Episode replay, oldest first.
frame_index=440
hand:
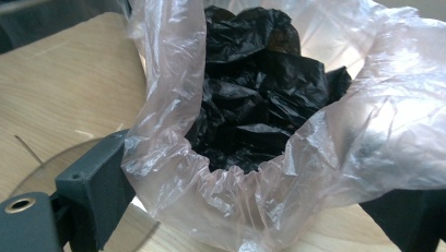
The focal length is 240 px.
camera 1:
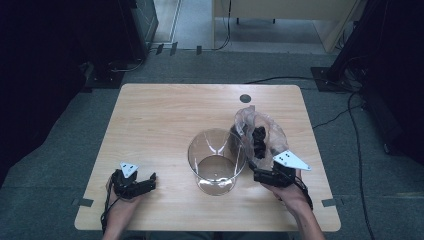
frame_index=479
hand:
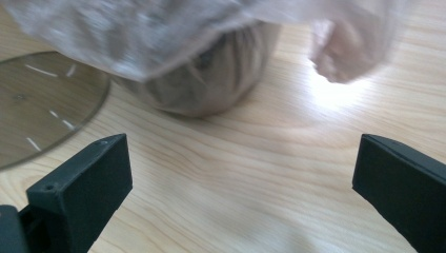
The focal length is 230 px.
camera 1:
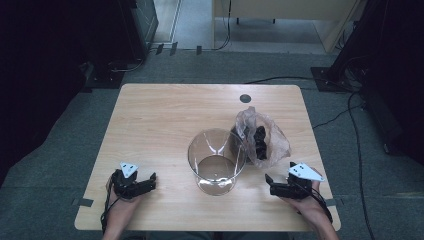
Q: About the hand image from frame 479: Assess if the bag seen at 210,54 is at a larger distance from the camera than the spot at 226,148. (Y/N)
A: N
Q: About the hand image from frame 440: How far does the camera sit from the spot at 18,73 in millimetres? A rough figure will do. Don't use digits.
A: three hundred eighty-one millimetres
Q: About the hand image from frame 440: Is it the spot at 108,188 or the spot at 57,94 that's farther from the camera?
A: the spot at 57,94
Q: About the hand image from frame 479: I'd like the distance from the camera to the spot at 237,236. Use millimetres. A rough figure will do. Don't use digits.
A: one hundred twenty-four millimetres
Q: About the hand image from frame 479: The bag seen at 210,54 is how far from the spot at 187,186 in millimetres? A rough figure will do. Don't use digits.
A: eighty millimetres
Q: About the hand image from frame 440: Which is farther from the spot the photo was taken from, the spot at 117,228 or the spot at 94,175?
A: the spot at 117,228
